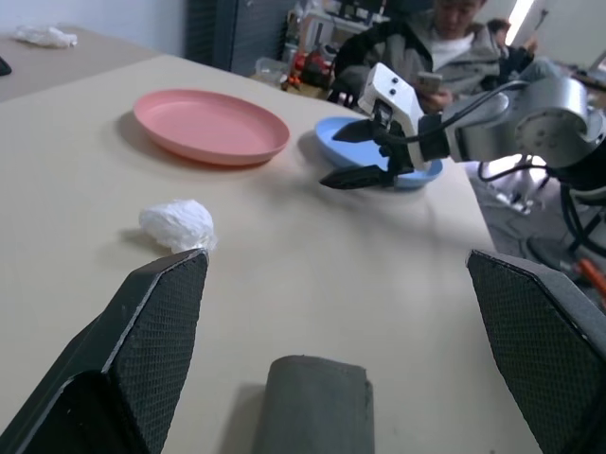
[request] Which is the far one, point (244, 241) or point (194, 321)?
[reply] When point (244, 241) and point (194, 321) are compared by camera distance, the farther is point (244, 241).
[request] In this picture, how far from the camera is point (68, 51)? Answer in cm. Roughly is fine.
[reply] The picture puts point (68, 51) at a depth of 61 cm.
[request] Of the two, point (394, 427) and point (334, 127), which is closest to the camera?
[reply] Checking point (394, 427) against point (334, 127), the one with less depth is point (394, 427).
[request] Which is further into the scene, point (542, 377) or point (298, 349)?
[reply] Comparing how far point (542, 377) and point (298, 349) are from the camera, the farther is point (298, 349).
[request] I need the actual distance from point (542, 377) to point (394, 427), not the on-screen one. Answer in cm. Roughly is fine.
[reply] From point (542, 377) to point (394, 427) it is 17 cm.
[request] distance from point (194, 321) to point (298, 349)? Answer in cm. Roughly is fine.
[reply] Point (194, 321) and point (298, 349) sit about 16 cm from each other.
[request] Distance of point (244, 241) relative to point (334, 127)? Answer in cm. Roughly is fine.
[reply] The direct distance between point (334, 127) and point (244, 241) works out to 33 cm.
